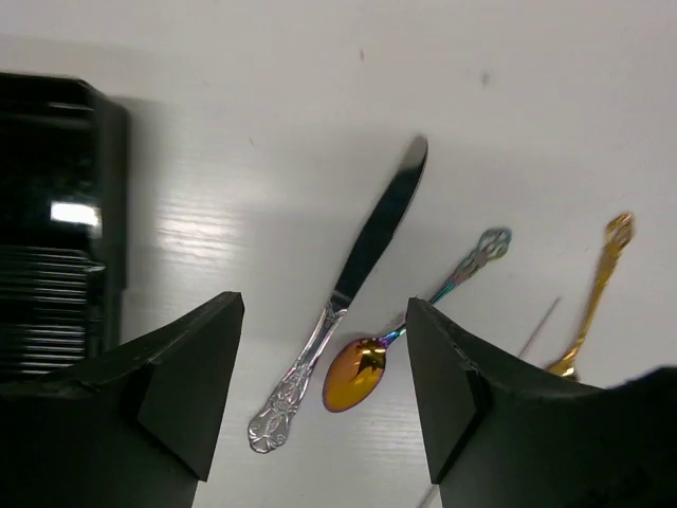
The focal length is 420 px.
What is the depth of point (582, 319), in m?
0.290
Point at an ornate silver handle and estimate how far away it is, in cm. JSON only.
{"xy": [269, 428], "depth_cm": 27.1}
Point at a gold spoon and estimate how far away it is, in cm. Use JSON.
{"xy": [619, 233], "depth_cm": 28.5}
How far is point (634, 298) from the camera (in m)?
0.294
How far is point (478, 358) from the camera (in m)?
0.088
